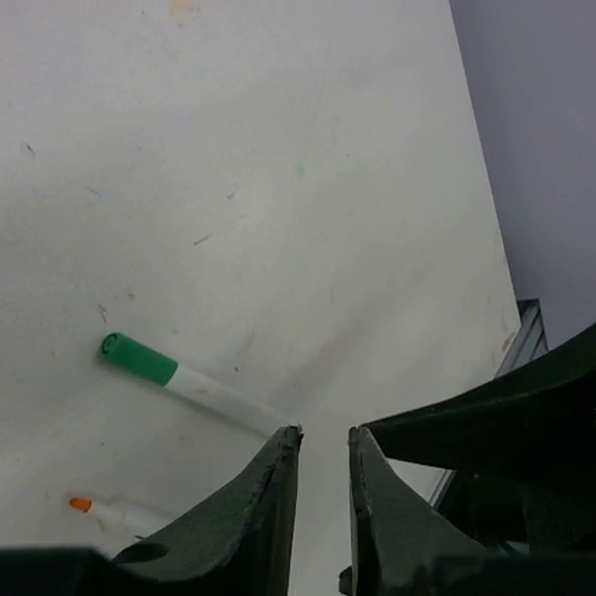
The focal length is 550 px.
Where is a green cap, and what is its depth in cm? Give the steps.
Location: (119, 351)
Endpoints: (103, 342), (170, 375)
Apparent size = √((170 - 103)² + (375 - 342)²) = 75 px
True size ≈ 3.2 cm
Distance from the camera = focal length × true size / apparent size = 550 × 3.2 / 75 = 23.5 cm
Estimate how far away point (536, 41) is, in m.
0.545
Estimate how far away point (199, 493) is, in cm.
26.0
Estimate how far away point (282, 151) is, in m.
0.317
